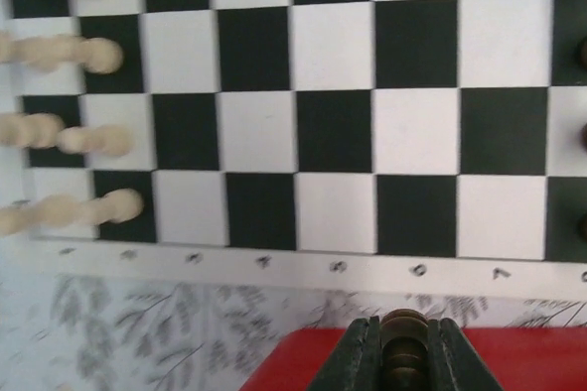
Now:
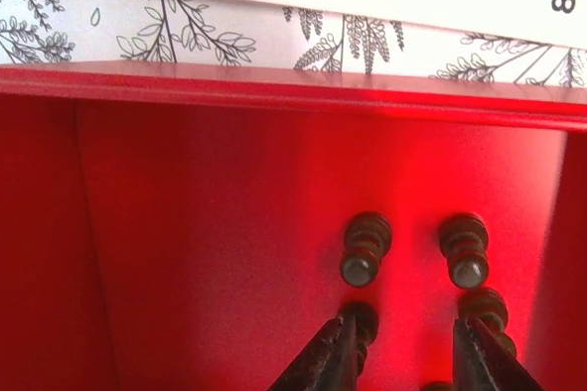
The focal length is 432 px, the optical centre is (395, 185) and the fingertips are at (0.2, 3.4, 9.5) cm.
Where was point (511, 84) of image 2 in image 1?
[562, 328]
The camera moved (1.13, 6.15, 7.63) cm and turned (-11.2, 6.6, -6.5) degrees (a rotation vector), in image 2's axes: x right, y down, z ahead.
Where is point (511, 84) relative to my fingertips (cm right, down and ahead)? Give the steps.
In image 1: (562, 328)
Lens distortion: small
Corrected for the turn = (562, 328) rotated by (11.2, -6.6, 6.5) degrees = (490, 249)
Shift in y = 249 - 84 = 165 px
Pixels from centre = 249 - 185 = 64 px
Depth = (focal length * move down - pixels from centre * move ahead) / shift = (432 * 6.15 - 64 * 7.63) / 165 = (2656.8 - 488.32) / 165 = 2168.48 / 165 = 13.1 cm
Right of the camera = (x - centre x) * depth / focal length = (511 - 395) * 13.1 / 432 = 3.5 cm
Down from the camera = (y - centre y) * depth / focal length = (84 - 185) * 13.1 / 432 = -3.1 cm
Offset = (right, down, depth) - fingertips = (3.5, -3.1, 13.1) - (0.2, 3.4, 9.5) = (3.3, -6.5, 3.6) cm
Would closing now pinch that exact spot? no
